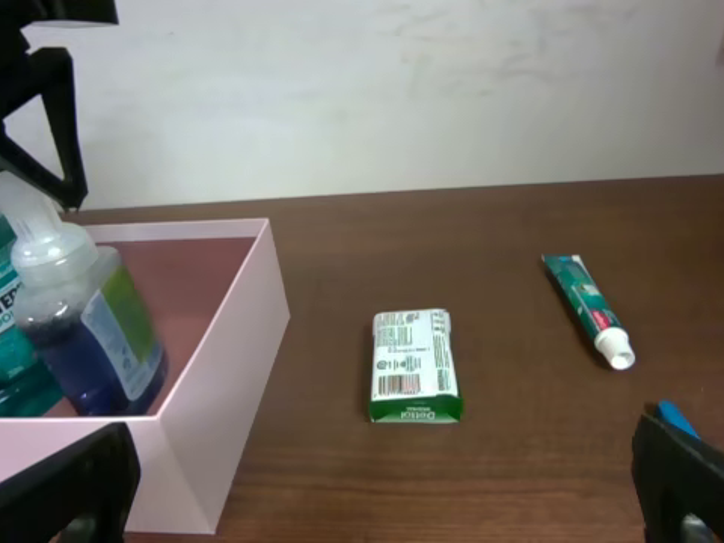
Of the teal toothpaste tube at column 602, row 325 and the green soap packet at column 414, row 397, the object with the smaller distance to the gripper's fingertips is the green soap packet.
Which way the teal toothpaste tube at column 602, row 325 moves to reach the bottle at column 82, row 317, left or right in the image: left.
